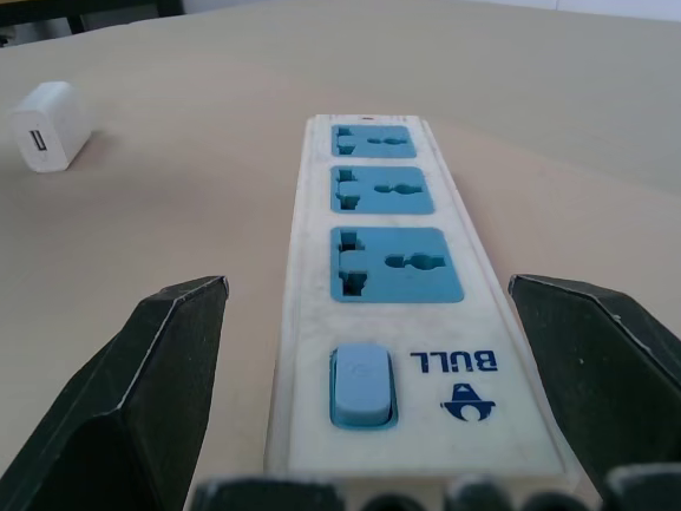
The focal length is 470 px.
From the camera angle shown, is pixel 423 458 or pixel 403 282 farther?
pixel 403 282

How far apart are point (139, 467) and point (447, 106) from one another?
0.316m

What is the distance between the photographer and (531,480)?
0.078m

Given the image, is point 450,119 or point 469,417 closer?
point 469,417

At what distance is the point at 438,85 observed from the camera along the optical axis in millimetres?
371

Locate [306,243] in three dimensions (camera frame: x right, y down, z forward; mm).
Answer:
(-10, -3, 135)

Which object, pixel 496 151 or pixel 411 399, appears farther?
pixel 496 151

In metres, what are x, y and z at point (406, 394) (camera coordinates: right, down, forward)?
(0.013, 0.027, 0.091)

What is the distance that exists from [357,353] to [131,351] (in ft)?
0.149

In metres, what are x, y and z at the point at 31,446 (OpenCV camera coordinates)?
(-0.038, 0.024, 0.056)

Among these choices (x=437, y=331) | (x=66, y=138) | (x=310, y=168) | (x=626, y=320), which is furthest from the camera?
(x=66, y=138)

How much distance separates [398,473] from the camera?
0.079m

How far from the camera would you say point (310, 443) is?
83mm

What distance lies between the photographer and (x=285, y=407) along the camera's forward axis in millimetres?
89

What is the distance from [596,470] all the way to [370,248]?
0.074 m

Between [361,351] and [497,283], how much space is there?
45 mm

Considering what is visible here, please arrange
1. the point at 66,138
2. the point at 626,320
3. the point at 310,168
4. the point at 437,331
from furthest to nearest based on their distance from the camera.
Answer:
1. the point at 66,138
2. the point at 310,168
3. the point at 437,331
4. the point at 626,320

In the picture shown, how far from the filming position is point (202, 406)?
0.284ft

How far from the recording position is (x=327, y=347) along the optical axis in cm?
10.1

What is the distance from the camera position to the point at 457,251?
0.133 meters

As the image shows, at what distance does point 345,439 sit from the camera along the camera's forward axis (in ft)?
0.273

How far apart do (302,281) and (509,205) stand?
133mm

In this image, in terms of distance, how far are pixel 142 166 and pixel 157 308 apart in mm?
222
